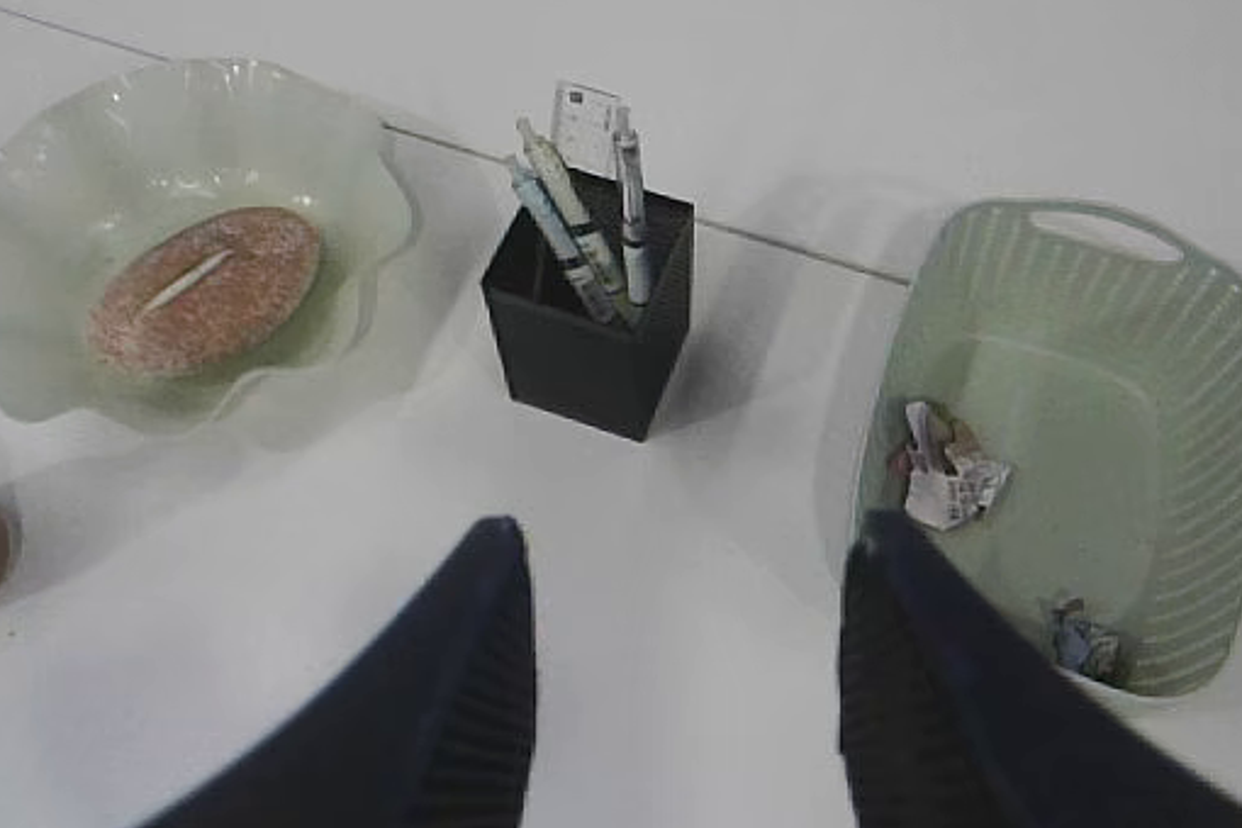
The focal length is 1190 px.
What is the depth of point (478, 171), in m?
0.668
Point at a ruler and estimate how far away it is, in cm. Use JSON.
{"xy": [583, 130], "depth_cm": 52.3}
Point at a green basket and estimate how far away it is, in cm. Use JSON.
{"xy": [1177, 371], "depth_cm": 56.9}
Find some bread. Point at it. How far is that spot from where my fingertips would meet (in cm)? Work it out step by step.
Where the fingertips would meet: pixel (682, 546), depth ≈ 12.1 cm
Bread: pixel (205, 291), depth ≈ 55.9 cm
Forward = object depth − fingertip depth = 55.9 − 12.1 = 43.8 cm
Right of the fingertips ≈ -22.6 cm
Down from the fingertips ≈ -2.7 cm
Distance = √(forward² + right² + down²) = √(43.8² + (-22.6)² + (-2.7)²) = 49.4 cm
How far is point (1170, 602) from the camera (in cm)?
51.3
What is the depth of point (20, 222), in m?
0.602
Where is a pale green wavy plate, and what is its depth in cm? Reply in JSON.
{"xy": [59, 174], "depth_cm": 61.8}
